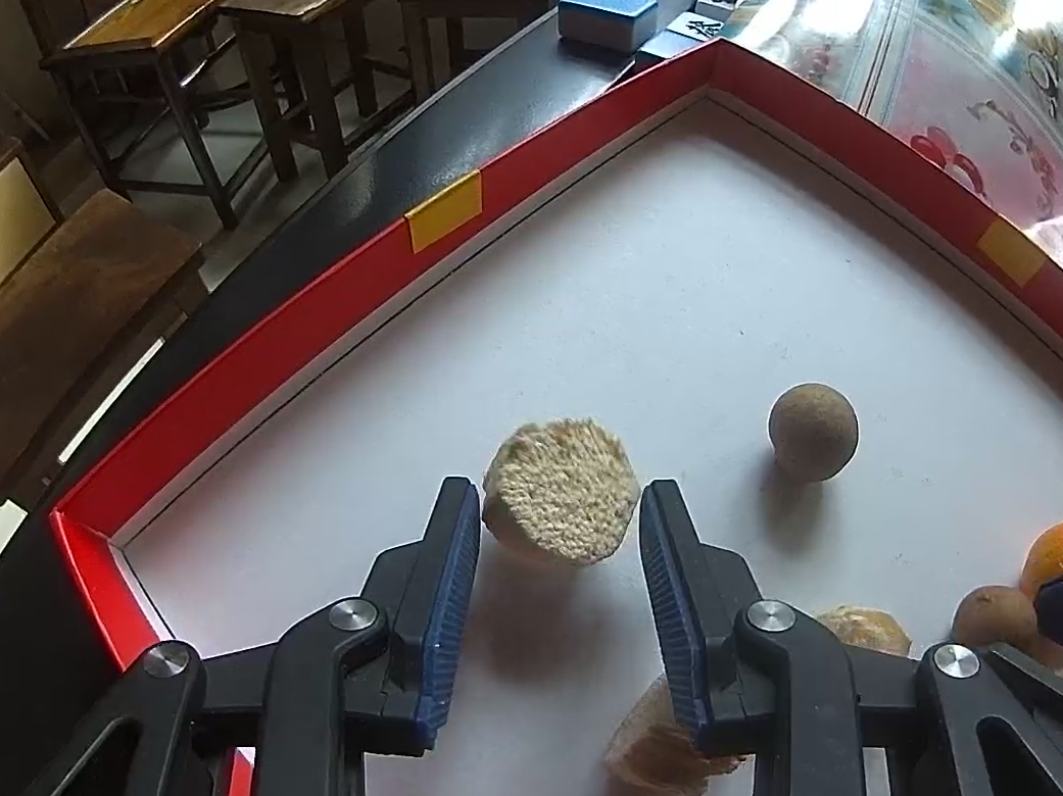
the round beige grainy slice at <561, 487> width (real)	29mm
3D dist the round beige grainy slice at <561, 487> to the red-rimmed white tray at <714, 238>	107mm
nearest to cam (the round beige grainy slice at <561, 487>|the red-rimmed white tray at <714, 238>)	The round beige grainy slice
